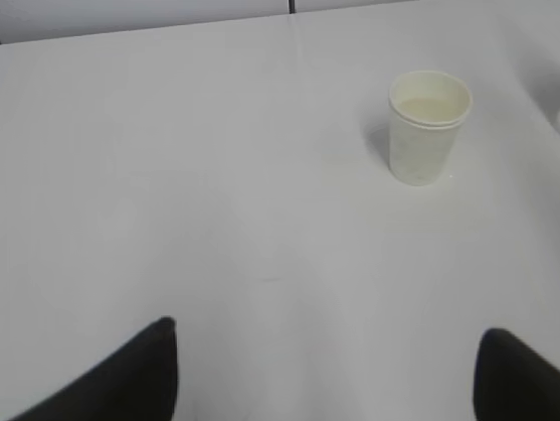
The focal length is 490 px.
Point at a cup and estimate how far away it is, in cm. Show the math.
Location: (429, 103)
Endpoints: (430, 72), (430, 182)
Apparent span = 182 - 72 = 110 px
Actual span ≈ 10.0 cm
Distance = focal length * actual span / apparent span = 490 * 10.0 / 110 = 44.5 cm
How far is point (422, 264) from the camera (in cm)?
41.6
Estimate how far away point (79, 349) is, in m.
0.370
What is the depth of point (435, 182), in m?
0.476
